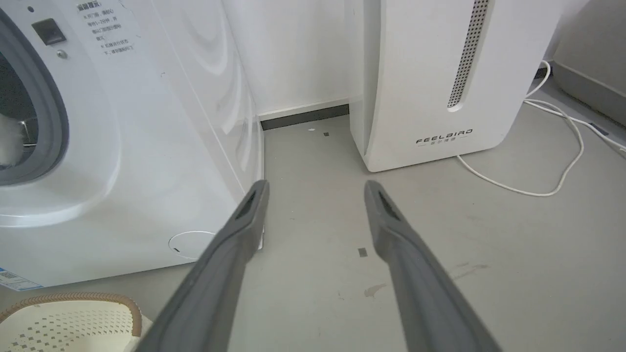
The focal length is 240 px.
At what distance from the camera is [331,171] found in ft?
2.374

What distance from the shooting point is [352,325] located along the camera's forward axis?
43.2 cm

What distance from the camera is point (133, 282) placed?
1.758 feet

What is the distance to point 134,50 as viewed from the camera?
236 mm

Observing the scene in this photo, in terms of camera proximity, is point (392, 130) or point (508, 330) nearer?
point (508, 330)

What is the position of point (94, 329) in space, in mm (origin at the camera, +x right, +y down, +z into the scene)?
(-400, 287, 422)

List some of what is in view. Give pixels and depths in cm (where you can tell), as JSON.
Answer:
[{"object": "white FEELBIRD appliance", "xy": [440, 78], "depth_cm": 47.8}, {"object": "white cable", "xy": [582, 144]}, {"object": "washing machine", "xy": [147, 137], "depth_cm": 30.4}]

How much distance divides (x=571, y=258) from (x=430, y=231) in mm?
269

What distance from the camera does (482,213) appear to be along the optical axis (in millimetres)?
555

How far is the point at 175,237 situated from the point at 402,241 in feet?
1.594

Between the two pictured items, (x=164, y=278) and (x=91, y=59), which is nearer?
(x=91, y=59)

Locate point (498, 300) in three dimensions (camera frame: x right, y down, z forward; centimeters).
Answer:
(34.0, 23.1, 42.6)

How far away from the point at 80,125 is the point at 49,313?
1.162 feet

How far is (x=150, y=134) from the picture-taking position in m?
0.302

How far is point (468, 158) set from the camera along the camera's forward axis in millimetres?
674

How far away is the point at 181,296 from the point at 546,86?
1.283m

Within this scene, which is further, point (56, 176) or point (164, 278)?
point (164, 278)

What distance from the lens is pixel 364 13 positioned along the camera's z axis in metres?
0.423
